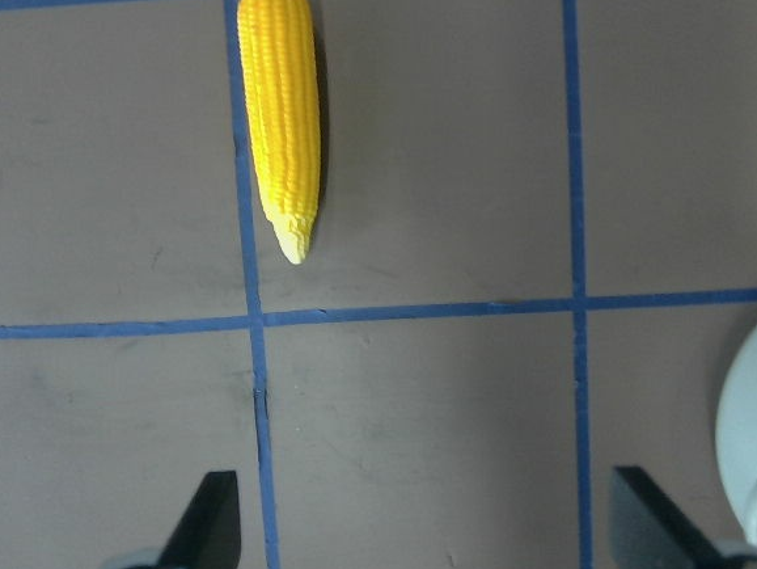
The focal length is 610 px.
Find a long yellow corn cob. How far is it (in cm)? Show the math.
Position in the image: (273, 12)
Edge pixels: (249, 126), (318, 120)
Size in the image = √((318 - 249)² + (126 - 120)²) = 69 px
Actual size ≈ 4.7 cm
Depth = focal length × actual size / size in the image = 610 × 4.7 / 69 = 41.6 cm
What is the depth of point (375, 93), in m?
0.441
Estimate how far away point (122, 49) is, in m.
0.440
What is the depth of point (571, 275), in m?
0.448
